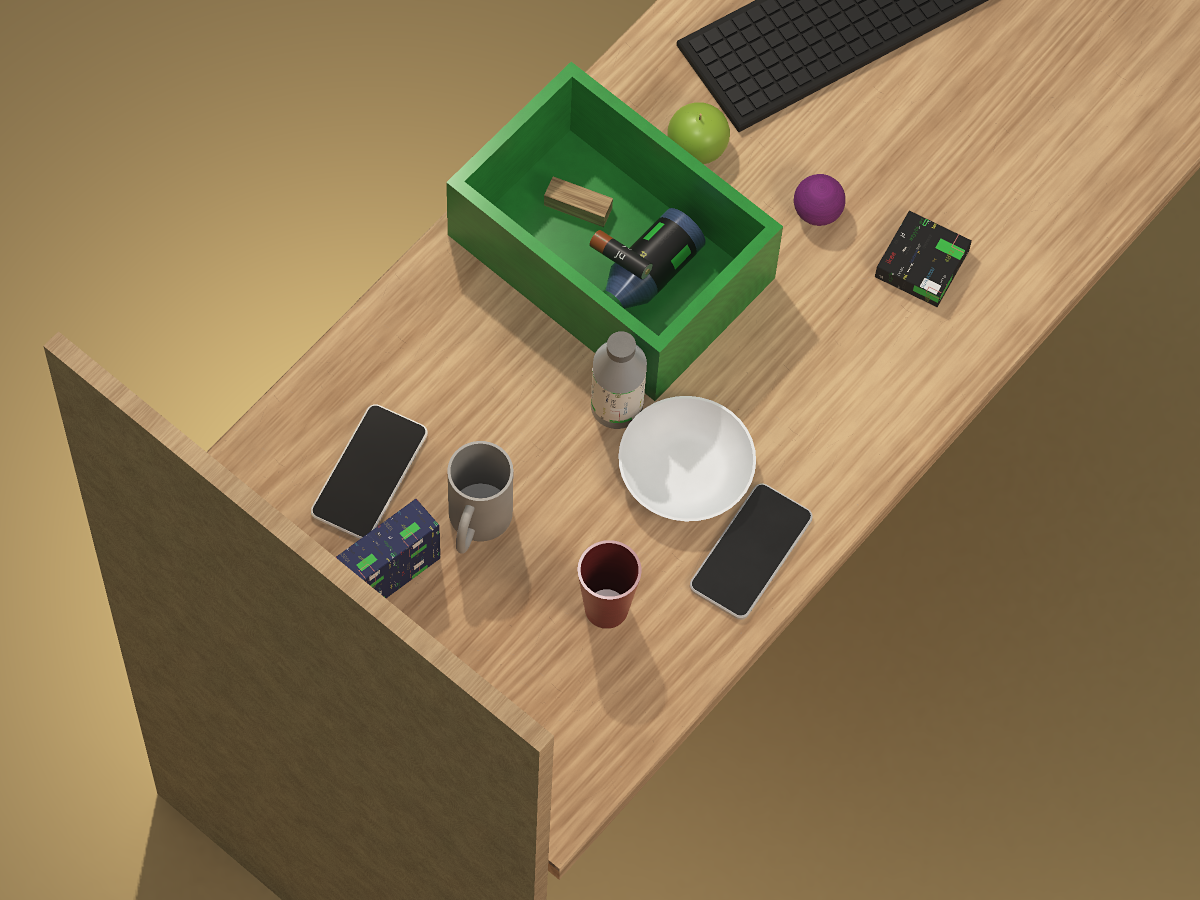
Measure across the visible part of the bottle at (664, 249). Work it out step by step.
Real size ~ 12.2 cm
Opposite edges: (614, 299), (693, 221)
Size in the image = sqrt((693 - 614)**2 + (299 - 221)**2) = 111 px
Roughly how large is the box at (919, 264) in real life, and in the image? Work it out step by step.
Real size ~ 8.6 cm
Opposite edges: (906, 292), (939, 225)
Size in the image = sqrt((939 - 906)**2 + (292 - 225)**2) = 75 px
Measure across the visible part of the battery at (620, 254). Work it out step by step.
Real size ~ 7.3 cm
Opposite edges: (593, 237), (649, 272)
Size in the image = sqrt((649 - 593)**2 + (272 - 237)**2) = 66 px
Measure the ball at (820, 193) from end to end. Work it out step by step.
Real size ~ 5.5 cm
Opposite edges: (820, 174), (820, 225)
Size in the image = 225 - 174 = 51 px
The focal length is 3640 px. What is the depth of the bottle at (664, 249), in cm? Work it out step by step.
Distance = focal length * real size / size in the image = 3640 * 12.2 / 111 = 400.1 cm
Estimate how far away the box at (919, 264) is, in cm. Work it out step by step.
Distance = focal length * real size / size in the image = 3640 * 8.6 / 75 = 417.4 cm
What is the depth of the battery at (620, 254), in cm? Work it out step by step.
Distance = focal length * real size / size in the image = 3640 * 7.3 / 66 = 402.6 cm
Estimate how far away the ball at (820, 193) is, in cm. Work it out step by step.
Distance = focal length * real size / size in the image = 3640 * 5.5 / 51 = 392.5 cm
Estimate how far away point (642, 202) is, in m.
3.998
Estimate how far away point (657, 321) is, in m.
3.938
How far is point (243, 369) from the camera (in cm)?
476.8
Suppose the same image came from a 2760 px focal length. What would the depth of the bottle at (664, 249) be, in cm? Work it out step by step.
Distance = focal length * real size / size in the image = 2760 * 12.2 / 111 = 303.4 cm
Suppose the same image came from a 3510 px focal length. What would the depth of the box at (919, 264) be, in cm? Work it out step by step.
Distance = focal length * real size / size in the image = 3510 * 8.6 / 75 = 402.5 cm
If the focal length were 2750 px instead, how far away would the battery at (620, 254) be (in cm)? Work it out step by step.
Distance = focal length * real size / size in the image = 2750 * 7.3 / 66 = 304.2 cm
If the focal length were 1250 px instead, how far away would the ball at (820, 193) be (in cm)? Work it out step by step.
Distance = focal length * real size / size in the image = 1250 * 5.5 / 51 = 134.8 cm
